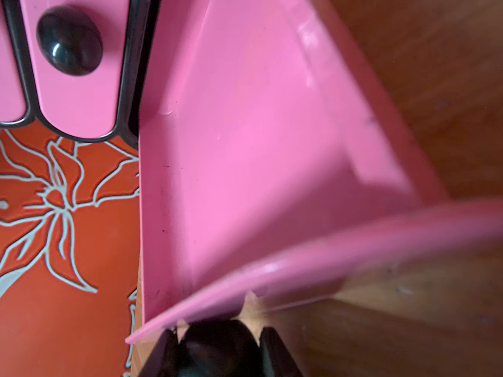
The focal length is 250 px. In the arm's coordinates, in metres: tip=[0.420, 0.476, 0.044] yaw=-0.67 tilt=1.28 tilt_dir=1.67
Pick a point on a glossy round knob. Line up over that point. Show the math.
Glossy round knob: pixel (219, 357)
Going straight down, the gripper lands at: (220, 343)
Gap right in the image ≈ 0.013 m
Gap up in the image ≈ -0.001 m
Image right, in the arm's axes = (cos(yaw), sin(yaw)) = (cos(-0.67), sin(-0.67)) = (0.784, -0.621)
Image up, in the arm's axes = (-sin(yaw), cos(yaw)) = (0.621, 0.784)
Move = gap right · image right + gap up · image up = 0.013 · (0.784, -0.621) + (-0.001) · (0.621, 0.784) = (0.010, -0.009) m
Target = tip + move = (0.420, 0.476) + (0.010, -0.009) = (0.430, 0.467) m
Distance to move = √(0.010² + (-0.009)²) = 0.013 m
Lined up before moving (within 0.02 m)? 0.013 < 0.02, so yes
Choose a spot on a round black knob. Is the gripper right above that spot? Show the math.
Round black knob: pixel (68, 36)
Going straight down, the gripper lands at: (220, 343)
Gap right in the image ≈ -0.018 m
Gap up in the image ≈ 0.125 m
Image right, in the arm's axes = (cos(yaw), sin(yaw)) = (cos(-0.67), sin(-0.67)) = (0.784, -0.621)
Image up, in the arm's axes = (-sin(yaw), cos(yaw)) = (0.621, 0.784)
Move = gap right · image right + gap up · image up = -0.018 · (0.784, -0.621) + 0.125 · (0.621, 0.784) = (0.064, 0.109) m
Target = tip + move = (0.420, 0.476) + (0.064, 0.109) = (0.484, 0.585) m
Distance to move = √(0.064² + 0.109²) = 0.126 m
Lined up (within 0.02 m)? 0.126 ≥ 0.02, so no
